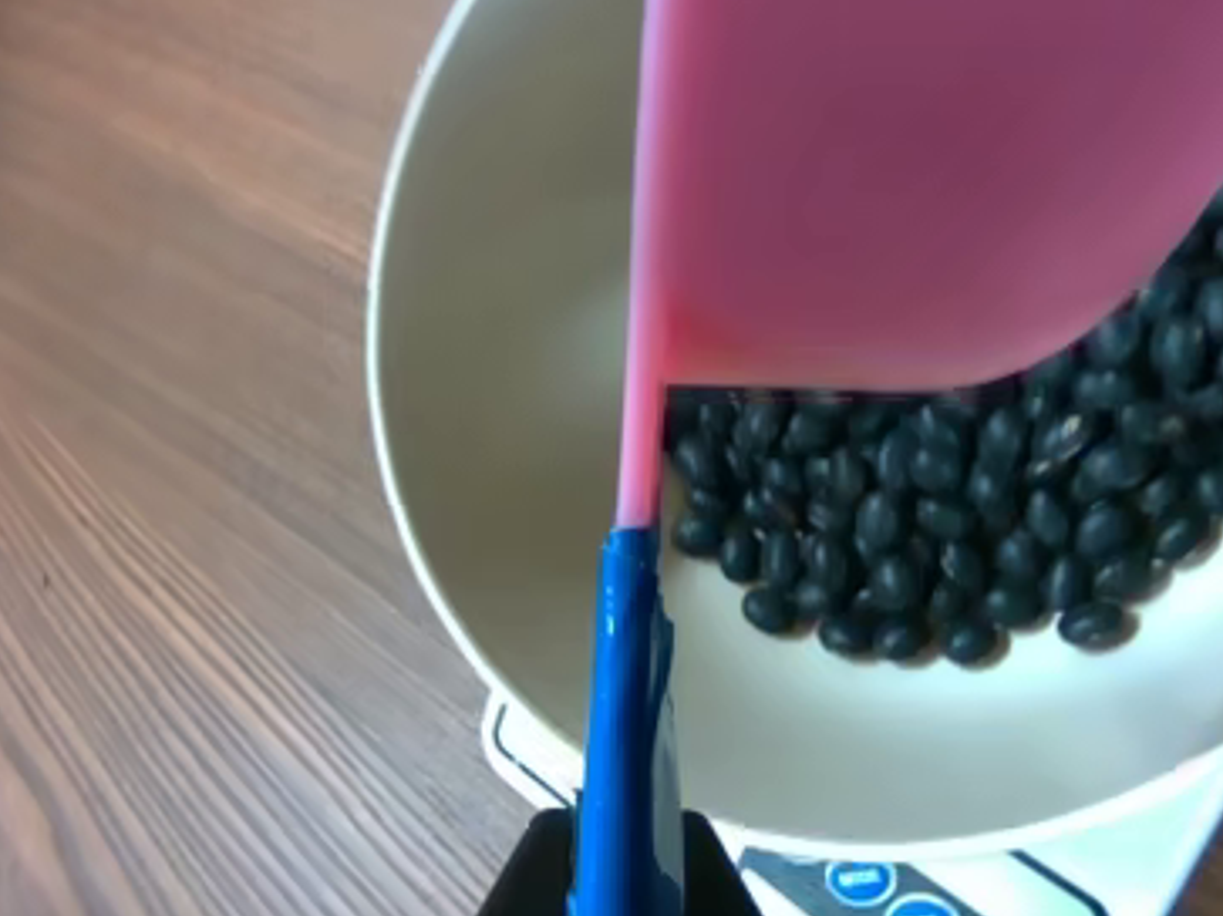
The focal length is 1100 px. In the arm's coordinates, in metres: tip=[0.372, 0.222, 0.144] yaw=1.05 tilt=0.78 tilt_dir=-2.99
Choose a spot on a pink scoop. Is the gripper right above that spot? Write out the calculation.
Pink scoop: pixel (968, 42)
Spot straight below the gripper: (869, 783)
Error right in the image ≈ 0.035 m
Error up in the image ≈ 0.062 m
Image right, in the arm's axes = (cos(yaw), sin(yaw)) = (cos(1.05), sin(1.05)) = (0.498, 0.867)
Image up, in the arm's axes = (-sin(yaw), cos(yaw)) = (-0.867, 0.498)
Move = error right · image right + error up · image up = 0.035 · (0.498, 0.867) + 0.062 · (-0.867, 0.498) = (-0.036, 0.061) m
New position = tip + move = (0.372, 0.222) + (-0.036, 0.061) = (0.336, 0.283) m
Distance to move = √((-0.036)² + 0.061²) = 0.071 m
Lined up (within 0.02 m)? 0.071 ≥ 0.02, so no
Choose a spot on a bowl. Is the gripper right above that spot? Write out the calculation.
Bowl: pixel (874, 762)
Spot straight below the gripper: (869, 783)
Error right in the image ≈ -0.004 m
Error up in the image ≈ 0.001 m
Image right, in the arm's axes = (cos(yaw), sin(yaw)) = (cos(1.05), sin(1.05)) = (0.498, 0.867)
Image up, in the arm's axes = (-sin(yaw), cos(yaw)) = (-0.867, 0.498)
Move = error right · image right + error up · image up = -0.004 · (0.498, 0.867) + 0.001 · (-0.867, 0.498) = (-0.003, -0.003) m
New position = tip + move = (0.372, 0.222) + (-0.003, -0.003) = (0.369, 0.219) m
Distance to move = √((-0.003)² + (-0.003)²) = 0.004 m
Lined up (within 0.02 m)? 0.004 < 0.02, so yes
